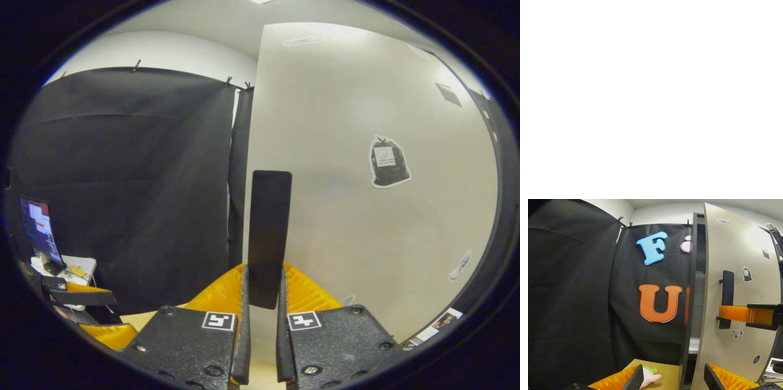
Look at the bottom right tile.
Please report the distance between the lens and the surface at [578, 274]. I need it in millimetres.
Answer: Looks like 691 millimeters.
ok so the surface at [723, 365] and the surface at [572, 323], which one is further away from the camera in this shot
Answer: I think the surface at [572, 323].
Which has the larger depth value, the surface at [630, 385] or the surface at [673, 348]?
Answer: Farther: the surface at [673, 348]
